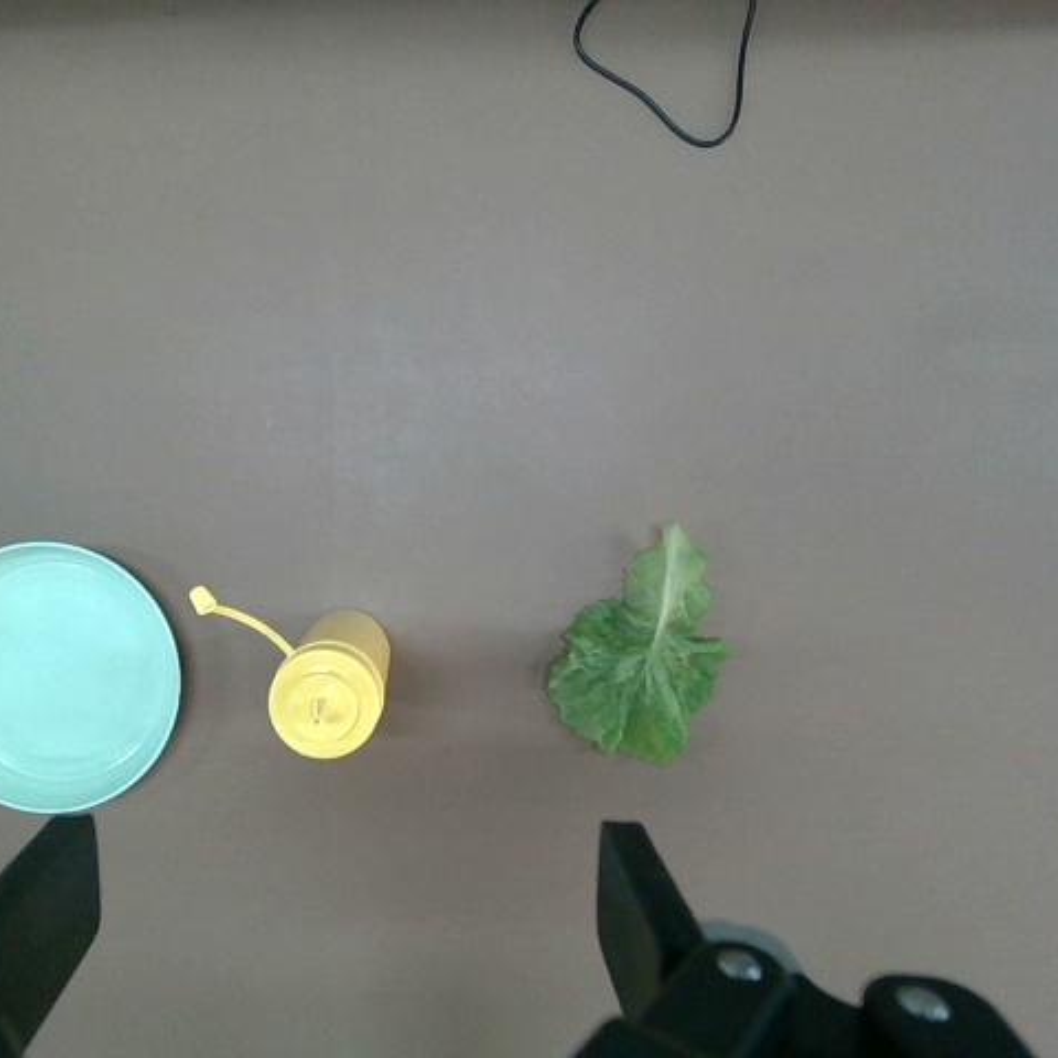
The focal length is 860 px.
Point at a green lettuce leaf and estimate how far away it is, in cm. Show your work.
Location: (635, 671)
Edge pixels: (598, 744), (696, 547)
Size in the image = √((696 - 598)² + (744 - 547)²) = 220 px
Physical size ≈ 15.8 cm
Distance from the camera = focal length × physical size / size in the image = 860 × 15.8 / 220 = 61.8 cm
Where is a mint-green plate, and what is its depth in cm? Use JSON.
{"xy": [47, 677], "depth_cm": 63.1}
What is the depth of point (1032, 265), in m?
0.604
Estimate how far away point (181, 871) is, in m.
0.644
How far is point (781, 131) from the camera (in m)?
0.605
